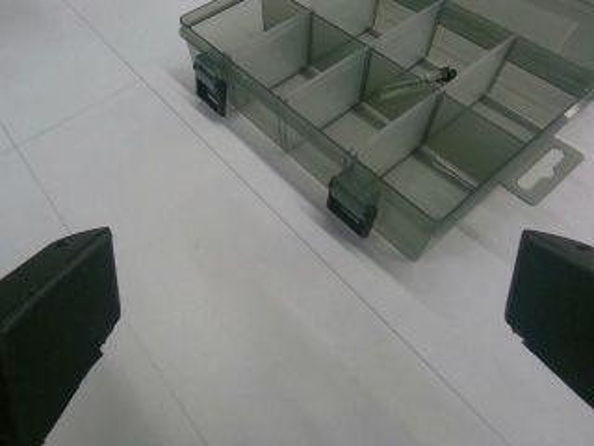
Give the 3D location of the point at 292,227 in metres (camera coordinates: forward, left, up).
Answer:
(0.212, 0.003, -0.002)

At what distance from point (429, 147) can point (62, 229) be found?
0.688 feet

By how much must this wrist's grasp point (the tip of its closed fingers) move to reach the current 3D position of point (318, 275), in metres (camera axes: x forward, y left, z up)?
(0.086, -0.008, -0.017)

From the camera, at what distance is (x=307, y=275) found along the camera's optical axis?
198 millimetres

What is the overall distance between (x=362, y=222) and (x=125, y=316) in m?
0.12

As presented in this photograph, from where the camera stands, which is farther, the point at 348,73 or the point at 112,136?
the point at 112,136

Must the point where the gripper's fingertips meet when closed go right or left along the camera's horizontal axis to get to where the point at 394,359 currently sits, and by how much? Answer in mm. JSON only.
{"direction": "right", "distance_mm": 40}

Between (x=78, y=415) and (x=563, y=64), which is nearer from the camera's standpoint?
(x=78, y=415)

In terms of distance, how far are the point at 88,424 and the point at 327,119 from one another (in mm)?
197

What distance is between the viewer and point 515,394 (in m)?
0.17

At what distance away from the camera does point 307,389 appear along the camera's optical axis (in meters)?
0.17

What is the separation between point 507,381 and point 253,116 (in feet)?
0.60

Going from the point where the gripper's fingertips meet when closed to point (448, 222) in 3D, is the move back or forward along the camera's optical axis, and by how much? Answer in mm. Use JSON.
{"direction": "forward", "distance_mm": 57}

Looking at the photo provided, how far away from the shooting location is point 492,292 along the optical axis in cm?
19.4

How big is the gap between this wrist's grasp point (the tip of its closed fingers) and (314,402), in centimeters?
8.7

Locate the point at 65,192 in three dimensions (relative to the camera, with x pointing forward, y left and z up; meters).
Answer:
(0.224, 0.133, 0.018)

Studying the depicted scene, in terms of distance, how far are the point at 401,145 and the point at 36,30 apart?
29.6 cm

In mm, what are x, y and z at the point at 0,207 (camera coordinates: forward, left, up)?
(218, 169, 9)

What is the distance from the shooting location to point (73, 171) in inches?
9.11

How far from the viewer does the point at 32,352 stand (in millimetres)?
60

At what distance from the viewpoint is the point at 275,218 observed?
215 mm

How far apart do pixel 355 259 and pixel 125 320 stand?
115 millimetres

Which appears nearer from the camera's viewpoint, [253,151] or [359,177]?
[359,177]

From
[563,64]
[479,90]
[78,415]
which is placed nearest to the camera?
[78,415]

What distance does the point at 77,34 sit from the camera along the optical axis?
299 mm

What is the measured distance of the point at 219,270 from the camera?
200 mm

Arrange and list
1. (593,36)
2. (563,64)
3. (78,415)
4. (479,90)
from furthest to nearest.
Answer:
1. (593,36)
2. (479,90)
3. (563,64)
4. (78,415)
